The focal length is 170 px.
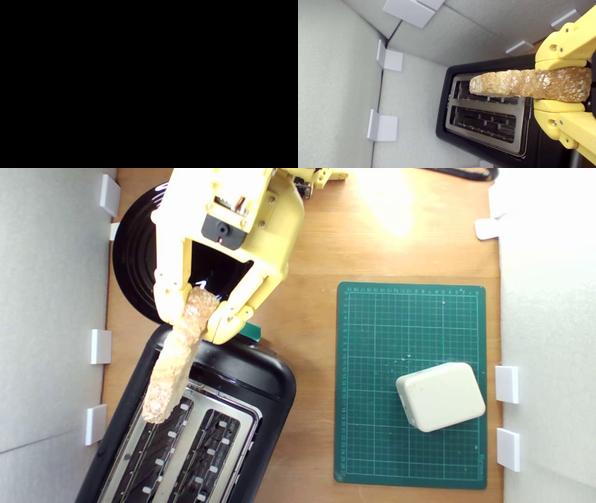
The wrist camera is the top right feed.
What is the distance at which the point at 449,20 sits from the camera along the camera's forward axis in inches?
20.90

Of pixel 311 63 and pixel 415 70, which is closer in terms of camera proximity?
pixel 311 63

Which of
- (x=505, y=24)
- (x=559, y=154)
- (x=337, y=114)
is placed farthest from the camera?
(x=505, y=24)

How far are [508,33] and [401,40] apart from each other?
369 mm

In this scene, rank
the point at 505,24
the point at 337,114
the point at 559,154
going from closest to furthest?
the point at 559,154
the point at 337,114
the point at 505,24

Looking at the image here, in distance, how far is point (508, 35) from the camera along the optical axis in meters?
0.590

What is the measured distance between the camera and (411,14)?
0.508 metres

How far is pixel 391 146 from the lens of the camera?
0.535 meters

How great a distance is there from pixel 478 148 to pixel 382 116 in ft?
1.002

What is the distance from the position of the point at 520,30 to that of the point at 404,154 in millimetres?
547

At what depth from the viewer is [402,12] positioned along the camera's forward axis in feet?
1.653

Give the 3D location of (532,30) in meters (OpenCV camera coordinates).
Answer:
(0.295, -0.190, 0.572)

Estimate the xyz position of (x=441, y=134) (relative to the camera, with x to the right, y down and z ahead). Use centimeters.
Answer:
(-0.3, 15.9, 60.1)

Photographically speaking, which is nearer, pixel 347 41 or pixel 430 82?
pixel 347 41

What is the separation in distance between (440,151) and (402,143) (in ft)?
0.471

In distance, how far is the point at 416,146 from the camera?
1.892 ft

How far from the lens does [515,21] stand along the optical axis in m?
0.535

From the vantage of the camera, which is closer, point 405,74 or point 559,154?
point 559,154

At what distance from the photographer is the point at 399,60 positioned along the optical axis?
2.129 ft

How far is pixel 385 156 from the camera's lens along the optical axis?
0.511m

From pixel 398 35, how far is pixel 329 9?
0.694ft

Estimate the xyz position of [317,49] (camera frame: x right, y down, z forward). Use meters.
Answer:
(-0.276, -0.086, 0.384)

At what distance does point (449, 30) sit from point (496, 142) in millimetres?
367
